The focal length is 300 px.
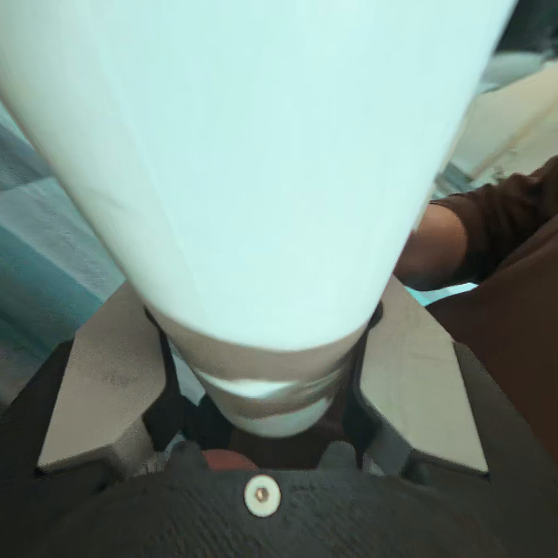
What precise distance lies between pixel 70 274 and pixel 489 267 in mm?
1453

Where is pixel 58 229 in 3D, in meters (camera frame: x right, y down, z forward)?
(-1.041, -0.231, 1.358)

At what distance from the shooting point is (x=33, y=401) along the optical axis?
6.6 cm

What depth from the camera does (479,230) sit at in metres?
0.37

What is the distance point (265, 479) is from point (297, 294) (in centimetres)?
3.7

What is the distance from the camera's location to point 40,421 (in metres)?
0.06

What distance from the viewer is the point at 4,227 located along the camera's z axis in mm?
1234

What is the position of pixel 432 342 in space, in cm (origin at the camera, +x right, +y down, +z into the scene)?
(4.4, 1.9, 8.8)

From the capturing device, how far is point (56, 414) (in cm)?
6.3

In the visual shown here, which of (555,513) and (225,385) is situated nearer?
(555,513)

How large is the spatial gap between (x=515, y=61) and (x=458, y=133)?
31 mm

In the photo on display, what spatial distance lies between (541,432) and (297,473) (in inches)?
7.83

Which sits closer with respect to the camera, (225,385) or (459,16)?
(459,16)

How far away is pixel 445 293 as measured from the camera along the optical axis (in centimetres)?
130.2

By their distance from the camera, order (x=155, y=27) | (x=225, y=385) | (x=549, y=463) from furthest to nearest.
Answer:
(x=225, y=385), (x=549, y=463), (x=155, y=27)

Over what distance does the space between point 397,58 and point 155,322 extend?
0.284ft

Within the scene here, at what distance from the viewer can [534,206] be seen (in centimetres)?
34.2

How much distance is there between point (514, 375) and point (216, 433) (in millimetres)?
224

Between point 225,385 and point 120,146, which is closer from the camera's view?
point 120,146

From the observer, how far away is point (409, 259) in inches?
13.74

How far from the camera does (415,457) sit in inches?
2.37

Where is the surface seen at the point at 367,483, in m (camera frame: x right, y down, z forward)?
(0.015, 0.035, 0.051)

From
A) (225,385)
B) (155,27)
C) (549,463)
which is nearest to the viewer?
(155,27)
